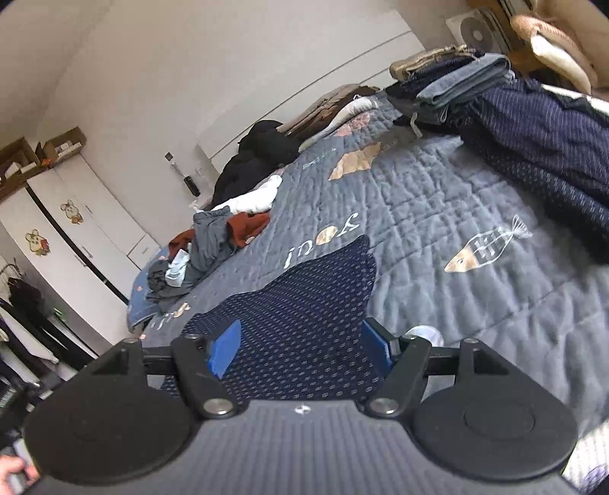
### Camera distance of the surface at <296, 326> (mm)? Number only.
411

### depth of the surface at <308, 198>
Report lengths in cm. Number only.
91.4

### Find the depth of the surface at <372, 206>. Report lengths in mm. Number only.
605

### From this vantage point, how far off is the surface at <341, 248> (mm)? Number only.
532

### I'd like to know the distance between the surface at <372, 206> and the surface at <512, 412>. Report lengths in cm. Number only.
58.8

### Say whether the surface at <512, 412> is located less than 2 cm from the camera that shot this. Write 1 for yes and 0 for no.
0

